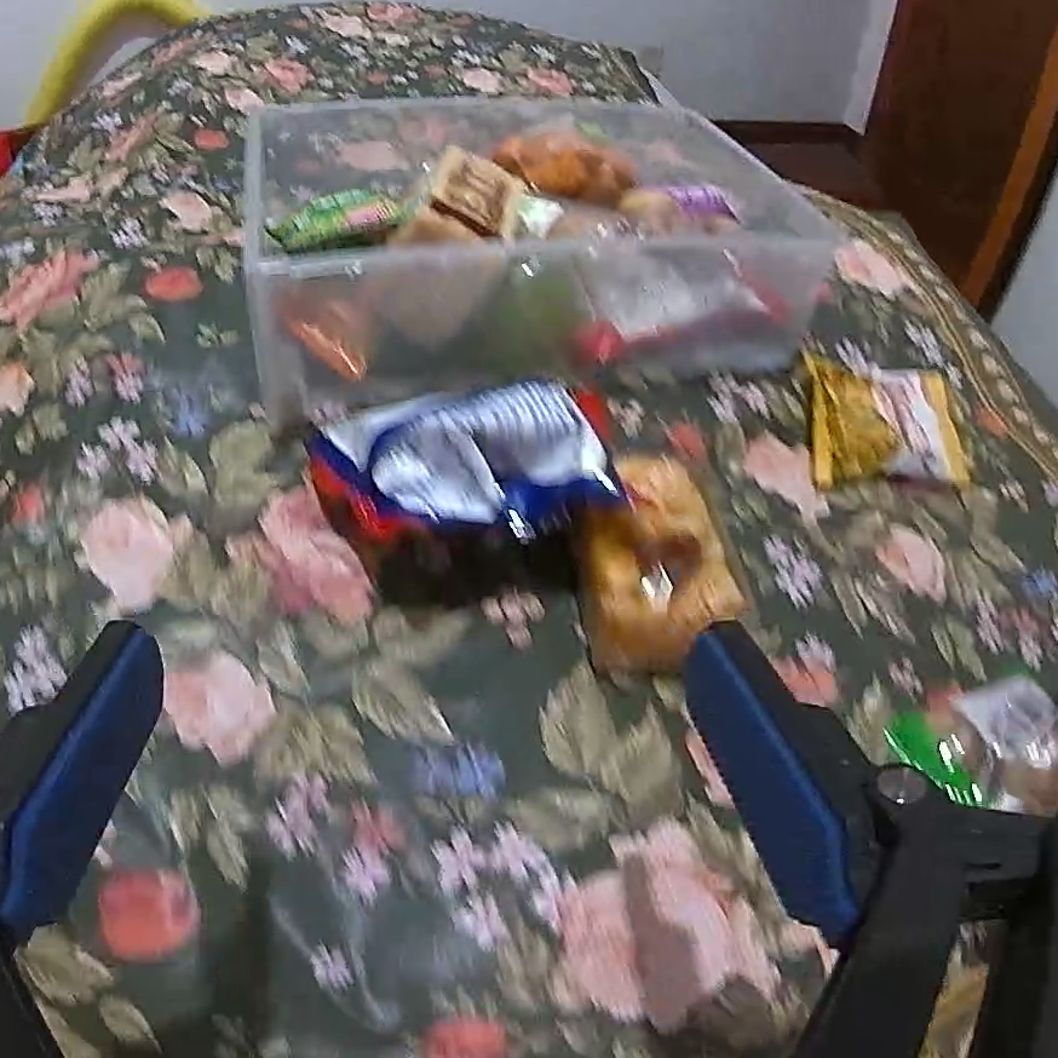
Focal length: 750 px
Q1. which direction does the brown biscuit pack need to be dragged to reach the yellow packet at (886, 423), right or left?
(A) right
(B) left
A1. (A)

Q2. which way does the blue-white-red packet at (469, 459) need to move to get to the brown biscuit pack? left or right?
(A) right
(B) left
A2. (A)

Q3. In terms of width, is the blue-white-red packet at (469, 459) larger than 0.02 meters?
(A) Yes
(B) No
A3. (A)

